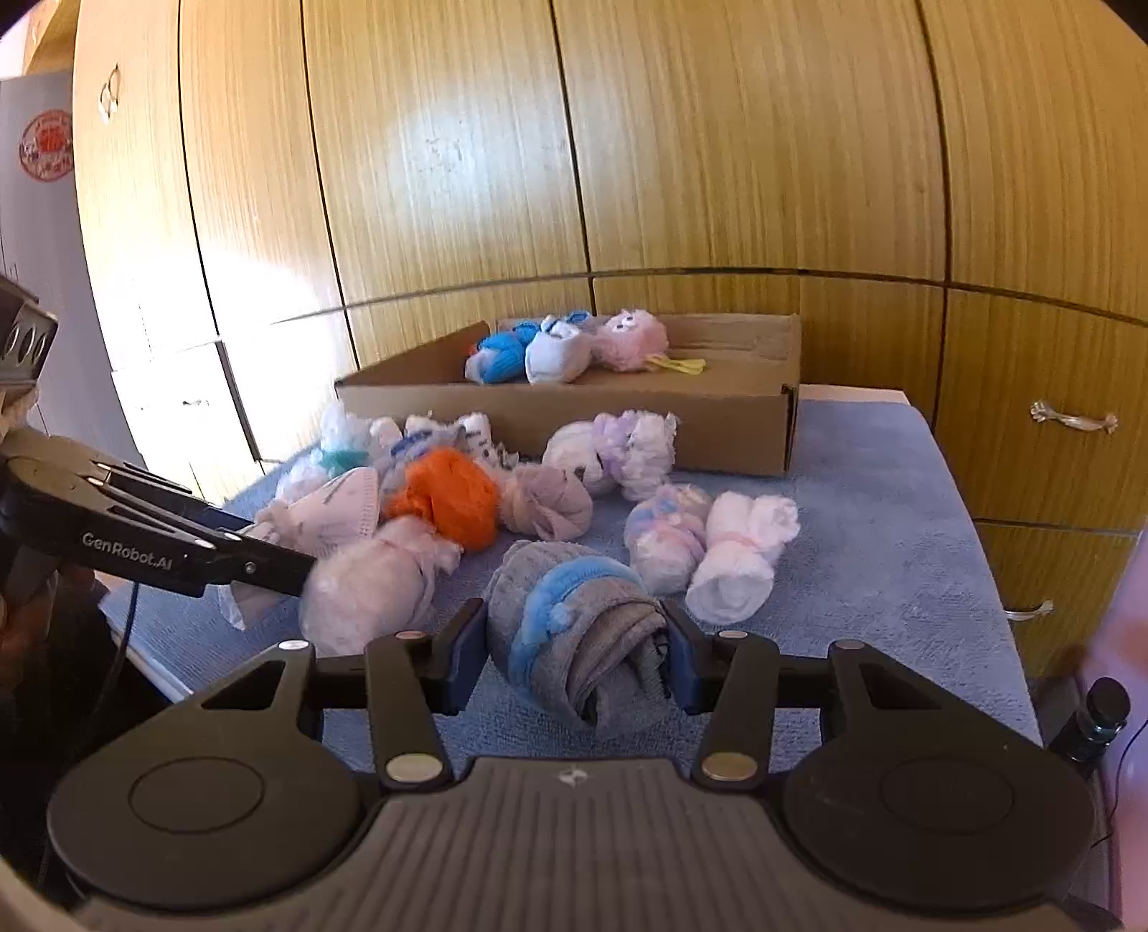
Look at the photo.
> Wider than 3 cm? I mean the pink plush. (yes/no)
Yes
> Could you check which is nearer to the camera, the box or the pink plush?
The box
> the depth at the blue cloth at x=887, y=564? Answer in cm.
Approximately 19.7 cm
